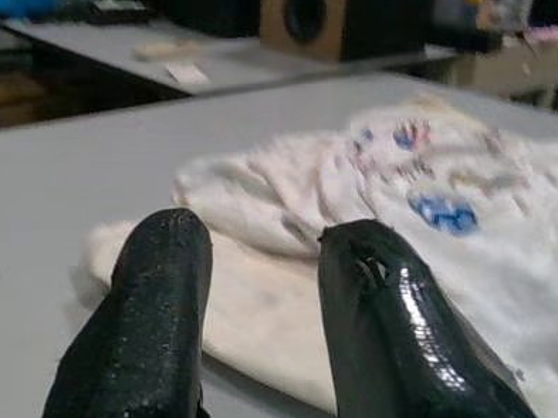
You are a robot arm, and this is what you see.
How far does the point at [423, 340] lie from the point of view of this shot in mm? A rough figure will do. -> ~68 mm
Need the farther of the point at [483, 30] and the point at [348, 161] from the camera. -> the point at [483, 30]
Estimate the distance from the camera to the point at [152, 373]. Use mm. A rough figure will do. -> ~61 mm
